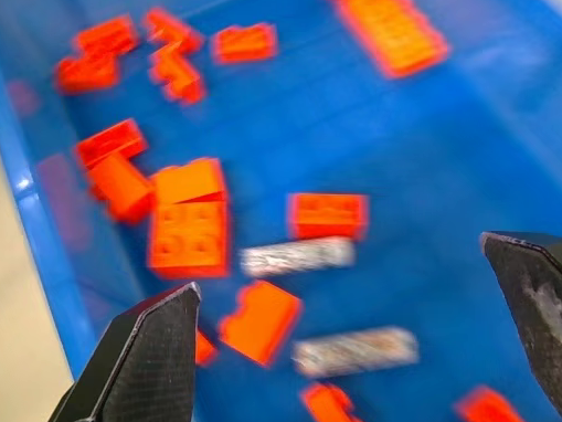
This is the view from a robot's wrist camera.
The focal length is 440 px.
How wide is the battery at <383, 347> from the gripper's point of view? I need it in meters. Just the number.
0.015
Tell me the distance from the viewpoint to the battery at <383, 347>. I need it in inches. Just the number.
7.1
